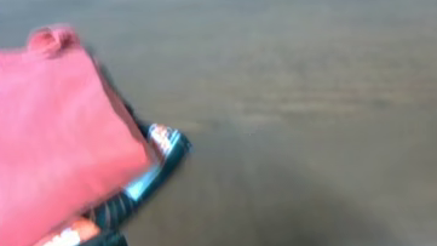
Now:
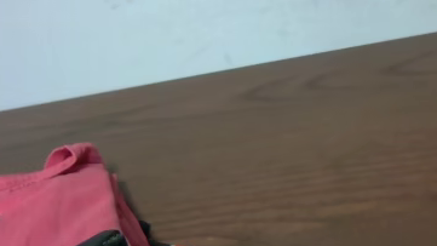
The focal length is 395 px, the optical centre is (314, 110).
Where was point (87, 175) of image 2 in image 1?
[73, 60]
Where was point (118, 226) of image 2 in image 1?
[111, 109]
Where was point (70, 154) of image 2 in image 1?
[54, 39]
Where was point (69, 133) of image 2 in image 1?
[39, 8]
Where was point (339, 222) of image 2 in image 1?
[297, 117]
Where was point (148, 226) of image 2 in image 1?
[131, 108]
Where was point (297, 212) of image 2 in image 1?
[262, 106]
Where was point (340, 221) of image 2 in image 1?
[298, 116]
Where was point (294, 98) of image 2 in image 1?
out of view
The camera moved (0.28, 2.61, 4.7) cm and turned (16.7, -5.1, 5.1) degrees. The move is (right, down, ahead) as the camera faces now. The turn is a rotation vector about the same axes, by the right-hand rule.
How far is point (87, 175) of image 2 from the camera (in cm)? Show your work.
Same point in image 1: (73, 60)
Lens distortion: small
With the camera's turn undone = (73, 60) rotated by (-16.7, 5.1, -5.1) degrees = (118, 195)
Parallax in x = 118 - 87 = 31 px
Pixels from centre = 118 - 314 = -196 px
Depth = (focal length · move right - pixels from centre · move ahead) / parallax = (395 · 0.28 - (-196) · 4.7) / 31 = (110.6 - (-921.2)) / 31 = 1031.8 / 31 = 33.3 cm
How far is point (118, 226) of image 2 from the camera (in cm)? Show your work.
Same point in image 1: (111, 109)
Lens distortion: small
With the camera's turn undone = (111, 109) rotated by (-16.7, 5.1, -5.1) degrees = (151, 242)
Parallax in x = 151 - 118 = 33 px
Pixels from centre = 151 - 314 = -163 px
Depth = (focal length · move right - pixels from centre · move ahead) / parallax = (395 · 0.28 - (-163) · 4.7) / 33 = (110.6 - (-766.1)) / 33 = 876.7 / 33 = 26.6 cm
